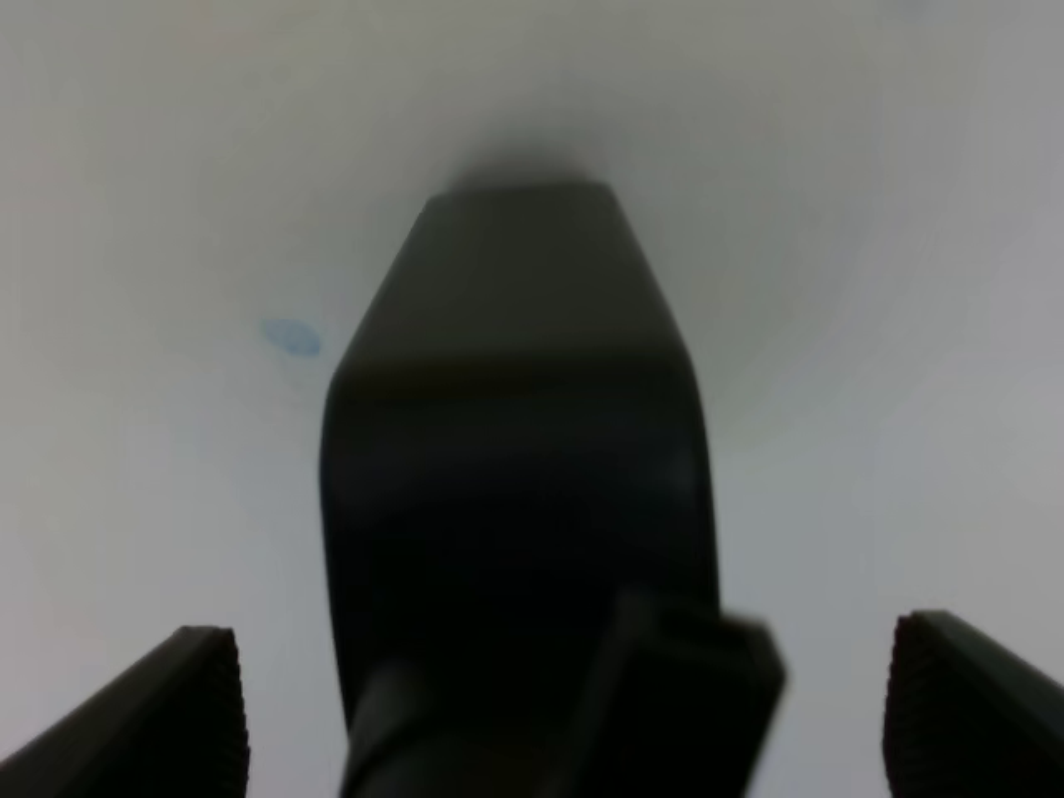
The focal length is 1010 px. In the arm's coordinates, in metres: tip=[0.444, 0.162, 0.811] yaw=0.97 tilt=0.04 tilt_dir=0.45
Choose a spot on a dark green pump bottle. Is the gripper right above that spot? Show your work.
Dark green pump bottle: at (516, 482)
Spot straight below the gripper: (541, 378)
Offset right in the picture ≈ -0.006 m
Offset up in the picture ≈ 0.032 m (measured in the arm's xy plane; from this camera angle, the point appears below the landing spot)
Picture right, in the arm's axes = (cos(yaw), sin(yaw)) = (cos(0.97), sin(0.97)) = (0.565, 0.825)
Picture up, in the arm's axes = (-sin(yaw), cos(yaw)) = (-0.825, 0.565)
Move = offset right × picture right + offset up × picture up = -0.006 × (0.565, 0.825) + 0.032 × (-0.825, 0.565) = (-0.030, 0.013) m
Target = tip + move = (0.444, 0.162) + (-0.030, 0.013) = (0.414, 0.175) m
Length of the move = √((-0.030)² + 0.013²) = 0.033 m
Lined up (within 0.02 m)? 0.033 ≥ 0.02, so no
